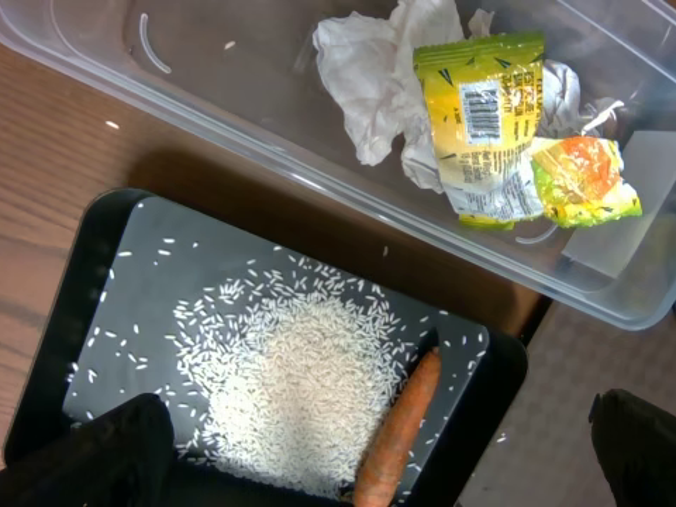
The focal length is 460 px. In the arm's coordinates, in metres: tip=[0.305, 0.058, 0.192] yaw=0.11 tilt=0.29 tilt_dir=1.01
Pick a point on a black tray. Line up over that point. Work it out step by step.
Black tray: at (95, 268)
Spot straight below the gripper: (318, 235)
Error right in the image: about -0.129 m
Error up in the image: about -0.014 m
Image right, in the arm's axes = (cos(yaw), sin(yaw)) = (cos(0.11), sin(0.11)) = (0.994, 0.110)
Image up, in the arm's axes = (-sin(yaw), cos(yaw)) = (-0.110, 0.994)
Move = error right * image right + error up * image up = -0.129 * (0.994, 0.110) + (-0.014) * (-0.110, 0.994) = (-0.127, -0.028) m
New position = tip + move = (0.305, 0.058) + (-0.127, -0.028) = (0.178, 0.030) m
Distance to move = sqrt((-0.127)^2 + (-0.028)^2) = 0.130 m
Lined up before the move (within 0.02 m)? 0.130 >= 0.02, so no
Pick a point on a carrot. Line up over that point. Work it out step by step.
Carrot: at (396, 437)
Spot straight below the gripper: (318, 235)
Error right in the image: about 0.048 m
Error up in the image: about -0.136 m
Image right, in the arm's axes = (cos(yaw), sin(yaw)) = (cos(0.11), sin(0.11)) = (0.994, 0.110)
Image up, in the arm's axes = (-sin(yaw), cos(yaw)) = (-0.110, 0.994)
Move = error right * image right + error up * image up = 0.048 * (0.994, 0.110) + (-0.136) * (-0.110, 0.994) = (0.063, -0.130) m
New position = tip + move = (0.305, 0.058) + (0.063, -0.130) = (0.368, -0.072) m
Distance to move = sqrt(0.063^2 + (-0.130)^2) = 0.144 m
Lined up before the move (within 0.02 m)? 0.144 >= 0.02, so no
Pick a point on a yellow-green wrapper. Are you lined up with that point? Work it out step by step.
Yellow-green wrapper: at (480, 119)
Spot straight below the gripper: (318, 235)
Error right in the image: about 0.074 m
Error up in the image: about 0.068 m
Image right, in the arm's axes = (cos(yaw), sin(yaw)) = (cos(0.11), sin(0.11)) = (0.994, 0.110)
Image up, in the arm's axes = (-sin(yaw), cos(yaw)) = (-0.110, 0.994)
Move = error right * image right + error up * image up = 0.074 * (0.994, 0.110) + 0.068 * (-0.110, 0.994) = (0.066, 0.076) m
New position = tip + move = (0.305, 0.058) + (0.066, 0.076) = (0.371, 0.134) m
Distance to move = sqrt(0.066^2 + 0.076^2) = 0.101 m
Lined up (within 0.02 m)? 0.101 >= 0.02, so no
